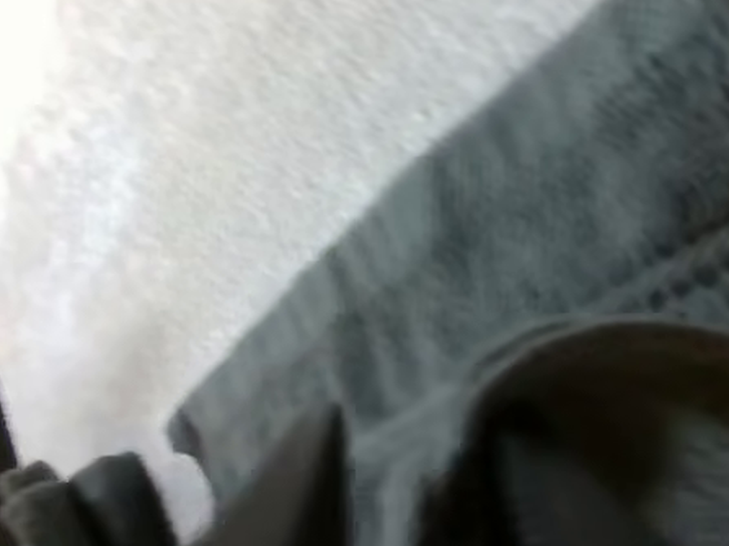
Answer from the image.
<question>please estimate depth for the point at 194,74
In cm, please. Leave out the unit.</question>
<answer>32.7</answer>
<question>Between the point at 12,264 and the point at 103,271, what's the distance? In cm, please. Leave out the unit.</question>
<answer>15.7</answer>
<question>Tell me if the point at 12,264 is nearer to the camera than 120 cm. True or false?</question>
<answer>true</answer>
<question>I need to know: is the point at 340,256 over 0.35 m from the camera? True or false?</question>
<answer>false</answer>
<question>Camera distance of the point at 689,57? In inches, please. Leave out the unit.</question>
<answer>6.4</answer>
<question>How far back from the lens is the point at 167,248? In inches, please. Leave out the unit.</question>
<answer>14.8</answer>
